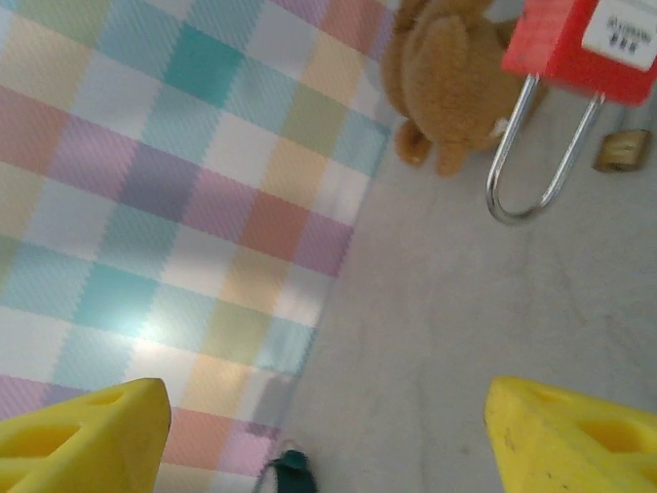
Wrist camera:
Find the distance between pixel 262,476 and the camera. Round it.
53 cm.
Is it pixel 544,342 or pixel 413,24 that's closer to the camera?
Pixel 544,342.
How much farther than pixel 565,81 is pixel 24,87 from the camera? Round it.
40 cm.
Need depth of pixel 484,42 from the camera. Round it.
36 cm.
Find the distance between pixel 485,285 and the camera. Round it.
36 cm.
